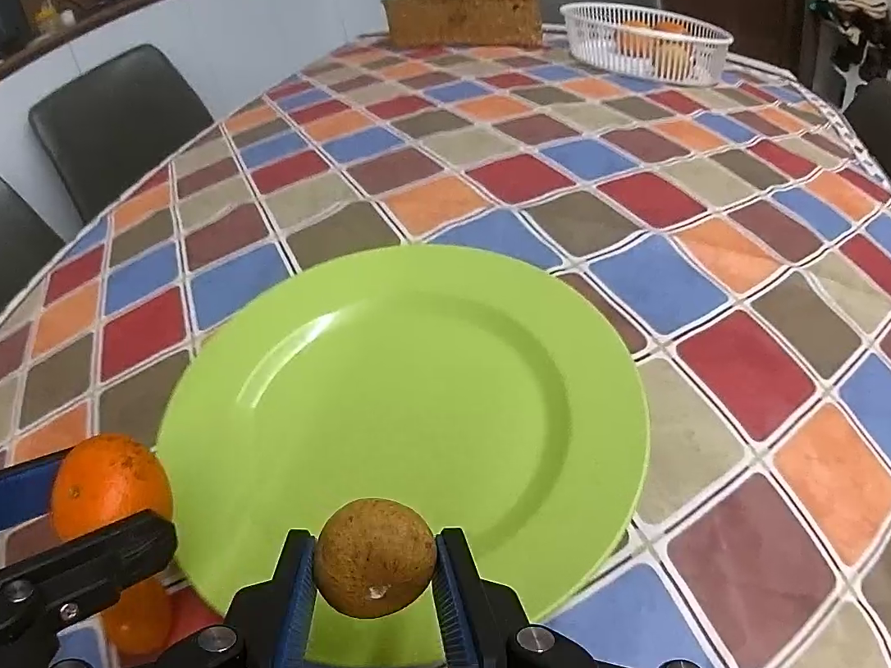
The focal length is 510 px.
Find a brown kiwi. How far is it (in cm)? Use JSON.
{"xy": [373, 565], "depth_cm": 10.8}
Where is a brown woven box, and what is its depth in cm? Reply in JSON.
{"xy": [464, 13], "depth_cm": 61.4}
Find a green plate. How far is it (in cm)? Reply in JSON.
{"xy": [455, 384], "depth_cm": 23.3}
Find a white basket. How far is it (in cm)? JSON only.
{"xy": [601, 39], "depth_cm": 50.7}
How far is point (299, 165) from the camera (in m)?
0.44
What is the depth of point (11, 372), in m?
0.33
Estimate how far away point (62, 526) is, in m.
0.13
